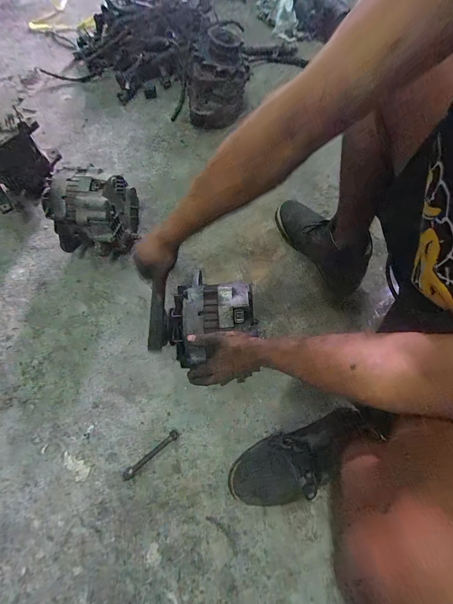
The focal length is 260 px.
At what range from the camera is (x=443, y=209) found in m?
0.204

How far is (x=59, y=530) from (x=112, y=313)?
0.455 metres

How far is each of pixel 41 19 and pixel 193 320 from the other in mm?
1572

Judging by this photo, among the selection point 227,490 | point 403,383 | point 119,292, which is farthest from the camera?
point 119,292

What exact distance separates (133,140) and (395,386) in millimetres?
1003

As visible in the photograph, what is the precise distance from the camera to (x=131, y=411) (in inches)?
23.03

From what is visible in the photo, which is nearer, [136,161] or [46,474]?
[46,474]

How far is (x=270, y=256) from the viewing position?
2.334 feet

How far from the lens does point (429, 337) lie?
0.744 feet

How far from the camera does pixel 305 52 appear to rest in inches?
40.06

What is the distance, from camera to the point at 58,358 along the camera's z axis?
0.632 meters

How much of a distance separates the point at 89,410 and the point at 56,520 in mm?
206

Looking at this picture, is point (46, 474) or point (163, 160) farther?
point (163, 160)

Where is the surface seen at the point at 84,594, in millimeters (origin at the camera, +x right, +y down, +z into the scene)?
(-264, 546, 479)

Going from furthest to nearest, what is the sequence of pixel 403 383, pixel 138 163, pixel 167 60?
pixel 167 60
pixel 138 163
pixel 403 383

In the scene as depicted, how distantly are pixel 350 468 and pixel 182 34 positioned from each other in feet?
4.358

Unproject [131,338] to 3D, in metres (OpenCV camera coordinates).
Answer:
(-0.236, 0.090, 0.644)

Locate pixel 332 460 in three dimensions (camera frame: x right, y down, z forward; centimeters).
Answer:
(17.4, 26.3, 42.5)

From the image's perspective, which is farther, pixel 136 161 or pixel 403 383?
pixel 136 161

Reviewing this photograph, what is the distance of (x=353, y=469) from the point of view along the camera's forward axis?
22.6cm

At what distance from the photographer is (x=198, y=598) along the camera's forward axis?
476mm

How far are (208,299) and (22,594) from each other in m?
0.643

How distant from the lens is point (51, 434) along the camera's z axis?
1.879 ft
